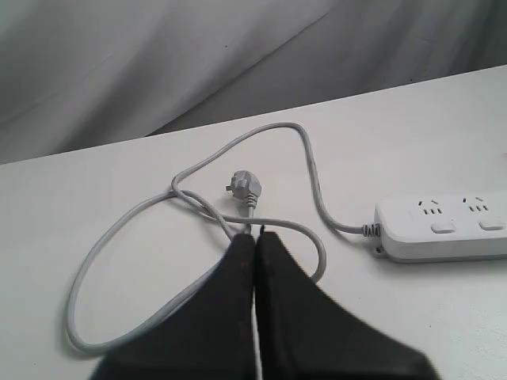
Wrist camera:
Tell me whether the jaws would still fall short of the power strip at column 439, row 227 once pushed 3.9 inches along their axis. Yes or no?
Yes.
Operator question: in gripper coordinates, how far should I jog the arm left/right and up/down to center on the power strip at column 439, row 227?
6.5 inches right / 3.8 inches down.
